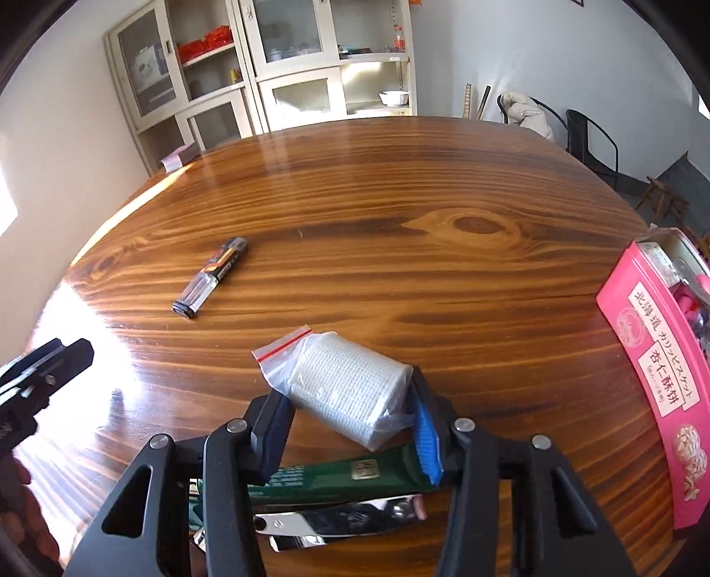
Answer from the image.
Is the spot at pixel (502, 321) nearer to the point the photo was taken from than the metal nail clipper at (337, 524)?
Nope
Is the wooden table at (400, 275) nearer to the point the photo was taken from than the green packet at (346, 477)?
Nope
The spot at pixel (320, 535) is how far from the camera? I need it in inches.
Its depth is about 3.2 in.
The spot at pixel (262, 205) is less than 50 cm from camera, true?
Yep
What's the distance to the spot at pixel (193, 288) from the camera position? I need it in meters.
Approximately 0.185 m.
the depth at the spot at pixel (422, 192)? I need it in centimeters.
Estimated at 25.1 cm.
